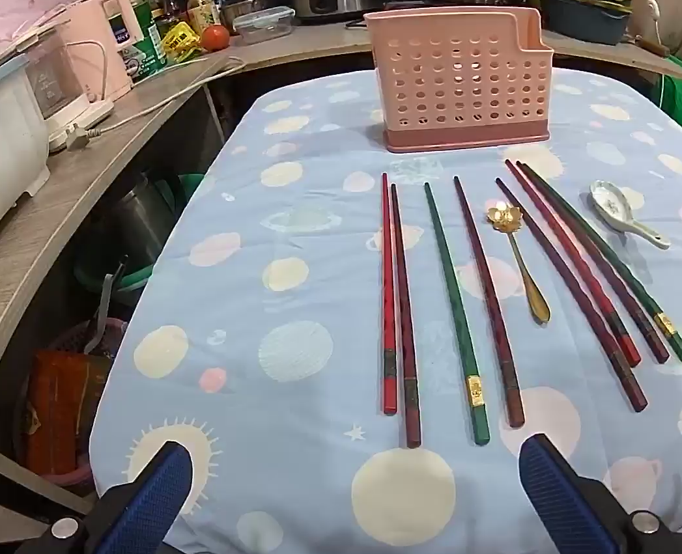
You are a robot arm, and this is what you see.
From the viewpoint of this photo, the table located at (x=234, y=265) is 320 mm away.
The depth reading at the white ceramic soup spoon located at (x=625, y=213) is 284 mm.
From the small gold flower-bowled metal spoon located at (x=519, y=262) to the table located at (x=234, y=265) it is 221 mm.
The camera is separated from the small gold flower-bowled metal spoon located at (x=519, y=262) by 270 mm.
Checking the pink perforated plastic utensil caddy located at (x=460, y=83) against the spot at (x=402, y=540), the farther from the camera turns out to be the pink perforated plastic utensil caddy located at (x=460, y=83).
